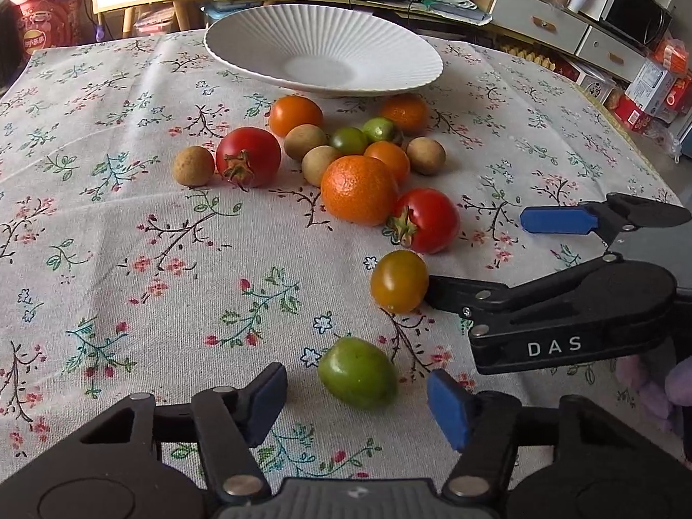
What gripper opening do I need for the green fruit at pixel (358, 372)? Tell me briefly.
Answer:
3.3 centimetres, roughly.
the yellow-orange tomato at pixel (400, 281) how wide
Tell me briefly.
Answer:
Just about 2.8 centimetres.
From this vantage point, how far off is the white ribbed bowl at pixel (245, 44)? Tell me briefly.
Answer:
28.7 centimetres or so.
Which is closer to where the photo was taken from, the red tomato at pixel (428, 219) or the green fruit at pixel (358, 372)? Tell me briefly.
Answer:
Pretty sure it's the green fruit.
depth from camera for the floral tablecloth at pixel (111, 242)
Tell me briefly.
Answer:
I'd estimate 18.1 centimetres.
